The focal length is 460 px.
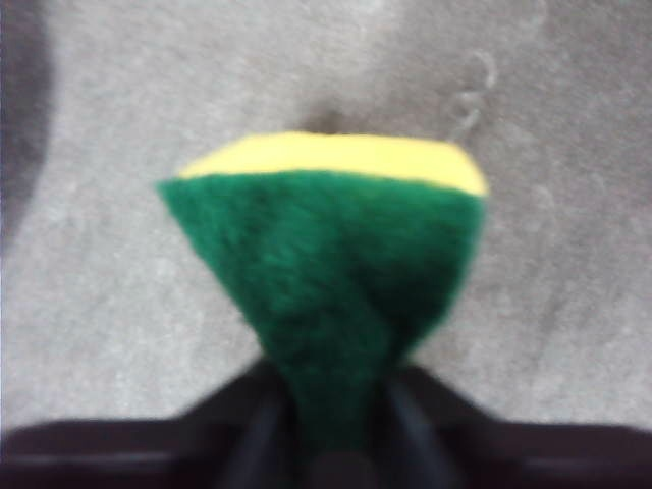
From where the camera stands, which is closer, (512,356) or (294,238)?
(294,238)

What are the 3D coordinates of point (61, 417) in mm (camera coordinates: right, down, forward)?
(-95, 61, 161)

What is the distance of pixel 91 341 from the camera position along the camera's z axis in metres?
0.158

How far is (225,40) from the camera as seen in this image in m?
0.145

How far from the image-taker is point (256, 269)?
0.295 feet

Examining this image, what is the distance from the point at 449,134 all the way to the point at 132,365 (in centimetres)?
13.1

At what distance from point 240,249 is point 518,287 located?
0.100 m

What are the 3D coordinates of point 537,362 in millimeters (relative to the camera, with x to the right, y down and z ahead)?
(67, 40, 153)

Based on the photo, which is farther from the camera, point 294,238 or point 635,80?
point 635,80

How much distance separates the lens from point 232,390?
8.8cm

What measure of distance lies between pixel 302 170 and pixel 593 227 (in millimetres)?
105

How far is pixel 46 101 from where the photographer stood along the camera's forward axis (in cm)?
15.0

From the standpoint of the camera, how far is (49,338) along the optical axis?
15.9cm

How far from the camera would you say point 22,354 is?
6.28 inches

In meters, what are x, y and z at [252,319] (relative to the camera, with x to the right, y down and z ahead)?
(-0.016, 0.015, 0.092)

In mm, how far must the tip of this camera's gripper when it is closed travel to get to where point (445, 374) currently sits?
50

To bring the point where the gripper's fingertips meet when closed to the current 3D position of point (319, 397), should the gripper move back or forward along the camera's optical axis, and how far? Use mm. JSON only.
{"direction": "back", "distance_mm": 30}

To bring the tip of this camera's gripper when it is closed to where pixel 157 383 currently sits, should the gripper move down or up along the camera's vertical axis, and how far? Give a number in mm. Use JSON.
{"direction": "down", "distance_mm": 19}

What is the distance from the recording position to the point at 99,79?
0.148m

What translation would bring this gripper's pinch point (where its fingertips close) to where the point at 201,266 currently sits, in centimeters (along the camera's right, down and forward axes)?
(-4.6, -2.2, 3.1)

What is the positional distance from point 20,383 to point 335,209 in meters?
0.142

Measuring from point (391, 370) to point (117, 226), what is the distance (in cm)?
10.6

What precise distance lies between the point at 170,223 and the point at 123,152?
0.027 meters

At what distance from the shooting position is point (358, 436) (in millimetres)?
93
